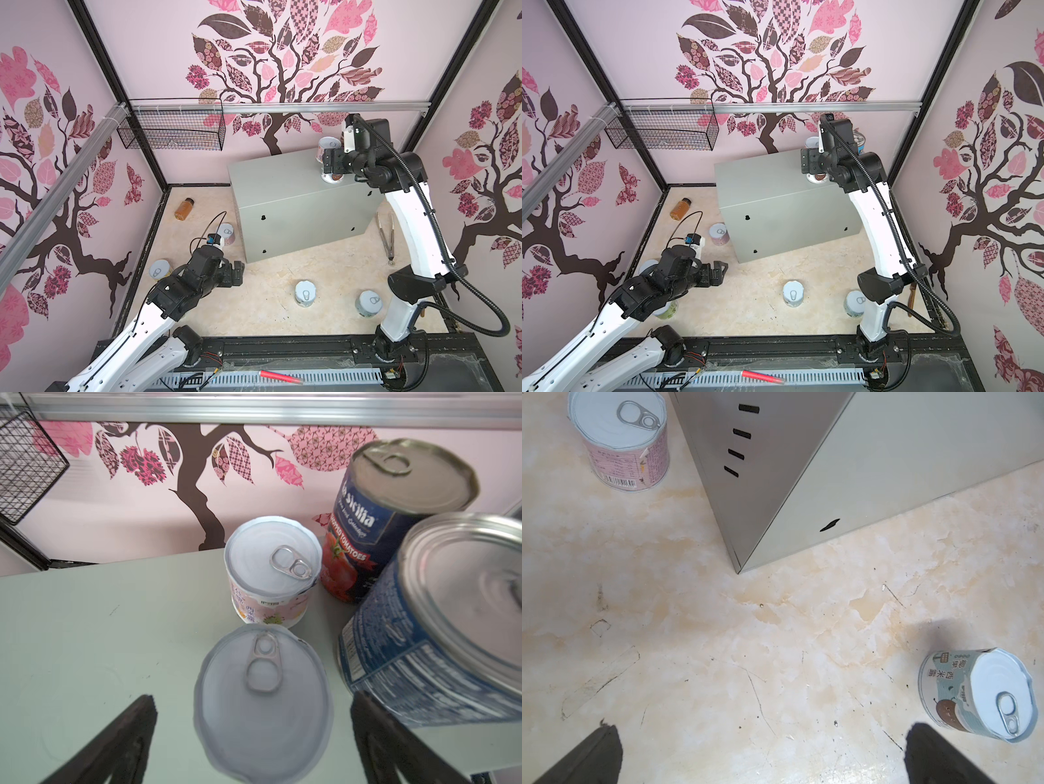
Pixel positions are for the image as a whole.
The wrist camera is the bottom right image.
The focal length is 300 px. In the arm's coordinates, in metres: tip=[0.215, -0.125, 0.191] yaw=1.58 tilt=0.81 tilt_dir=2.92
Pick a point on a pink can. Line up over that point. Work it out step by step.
Pink can: at (621, 436)
Where the gripper would land: (708, 702)
Offset right in the picture ≈ -0.083 m
Offset up in the picture ≈ 0.191 m
Picture right, in the arm's axes = (cos(yaw), sin(yaw)) = (cos(1.58), sin(1.58)) = (-0.009, 1.000)
Picture up, in the arm's axes = (-sin(yaw), cos(yaw)) = (-1.000, -0.009)
Move = offset right * picture right + offset up * picture up = -0.083 * (-0.009, 1.000) + 0.191 * (-1.000, -0.009) = (-0.190, -0.085) m
Goal = tip + move = (0.215, -0.125) + (-0.190, -0.085) = (0.025, -0.210) m
Length of the move = sqrt((-0.190)^2 + (-0.085)^2) = 0.208 m
Lined up to begin with (within 0.02 m)? 0.208 >= 0.02, so no
